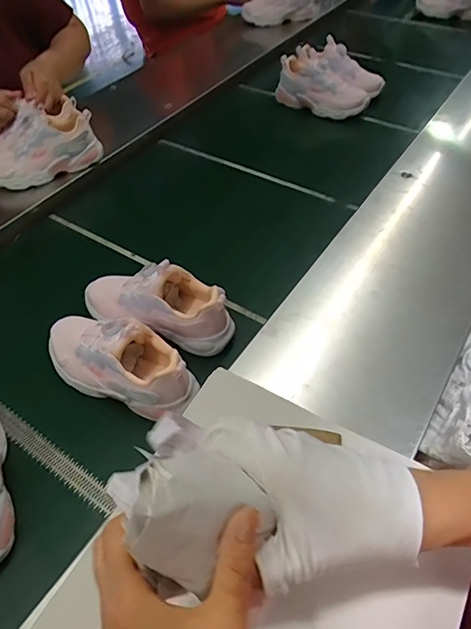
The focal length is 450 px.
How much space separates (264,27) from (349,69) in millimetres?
504

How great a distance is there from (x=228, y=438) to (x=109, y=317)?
40.2cm

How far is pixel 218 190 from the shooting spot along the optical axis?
1.013 meters

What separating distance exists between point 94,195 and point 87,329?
0.414 meters

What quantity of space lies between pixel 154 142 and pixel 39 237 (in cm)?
37.6

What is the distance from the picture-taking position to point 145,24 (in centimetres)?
146.1

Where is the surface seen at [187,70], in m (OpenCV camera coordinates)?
(-0.157, -0.804, 1.497)

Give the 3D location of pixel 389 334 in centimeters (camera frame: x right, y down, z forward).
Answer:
(20.6, 2.6, 60.7)

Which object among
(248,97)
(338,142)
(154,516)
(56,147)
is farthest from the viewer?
(248,97)

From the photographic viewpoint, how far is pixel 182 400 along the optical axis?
0.546 metres

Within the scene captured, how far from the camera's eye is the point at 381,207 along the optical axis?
31.27 inches

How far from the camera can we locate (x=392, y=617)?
1.154 feet

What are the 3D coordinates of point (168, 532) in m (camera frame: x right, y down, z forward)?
(-0.031, 0.102, 0.213)

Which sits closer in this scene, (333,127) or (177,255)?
(333,127)

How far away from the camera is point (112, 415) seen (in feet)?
2.297

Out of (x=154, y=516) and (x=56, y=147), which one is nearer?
(x=154, y=516)

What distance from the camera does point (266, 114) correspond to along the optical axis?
1082 millimetres

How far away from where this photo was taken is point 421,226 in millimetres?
747

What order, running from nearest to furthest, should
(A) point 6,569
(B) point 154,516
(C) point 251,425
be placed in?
(B) point 154,516 → (C) point 251,425 → (A) point 6,569

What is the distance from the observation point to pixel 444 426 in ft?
1.810

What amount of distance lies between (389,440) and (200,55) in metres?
1.360

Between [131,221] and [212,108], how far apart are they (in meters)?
0.350
